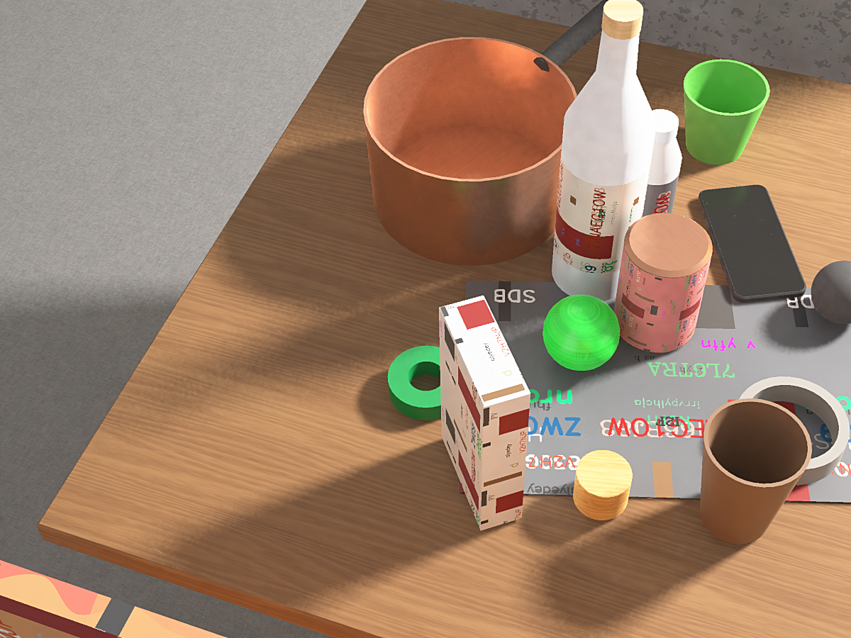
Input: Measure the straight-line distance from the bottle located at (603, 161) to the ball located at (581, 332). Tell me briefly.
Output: Just about 146 millimeters.
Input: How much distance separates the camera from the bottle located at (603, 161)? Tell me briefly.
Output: It's 1049 millimeters away.
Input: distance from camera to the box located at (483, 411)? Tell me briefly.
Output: Depth: 907 millimeters.
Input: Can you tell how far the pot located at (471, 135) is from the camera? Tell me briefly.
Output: It's about 1329 millimeters away.
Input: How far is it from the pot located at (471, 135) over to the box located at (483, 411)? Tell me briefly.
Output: roughly 493 millimeters
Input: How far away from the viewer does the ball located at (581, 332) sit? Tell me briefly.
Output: It's 1087 millimeters away.
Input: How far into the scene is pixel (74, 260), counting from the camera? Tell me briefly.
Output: 2193 millimeters from the camera.
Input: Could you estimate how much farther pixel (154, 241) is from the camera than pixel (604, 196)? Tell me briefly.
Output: Pixel (154, 241) is farther by 1138 millimeters.
